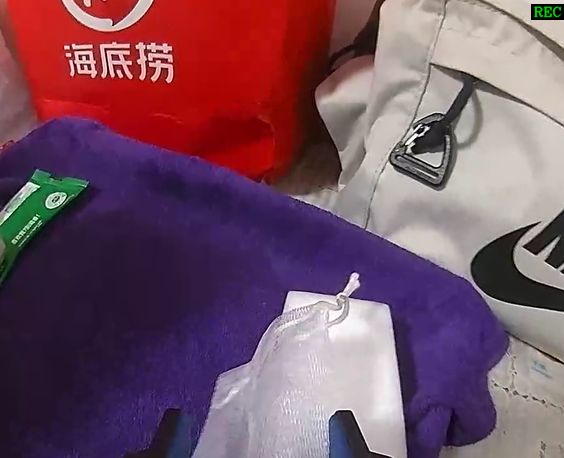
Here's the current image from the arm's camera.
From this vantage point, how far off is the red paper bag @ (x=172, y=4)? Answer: 20.2 cm
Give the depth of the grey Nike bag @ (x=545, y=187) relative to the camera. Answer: 17.2 cm
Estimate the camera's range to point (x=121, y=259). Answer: 22.3 cm
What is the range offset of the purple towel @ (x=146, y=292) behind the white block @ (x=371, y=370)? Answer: 5.4 cm
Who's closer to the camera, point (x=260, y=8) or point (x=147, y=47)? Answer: Point (x=260, y=8)
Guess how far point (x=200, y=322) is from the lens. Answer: 19.6 cm
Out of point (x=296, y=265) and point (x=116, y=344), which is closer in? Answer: Point (x=116, y=344)
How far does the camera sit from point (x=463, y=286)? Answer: 19.4 cm
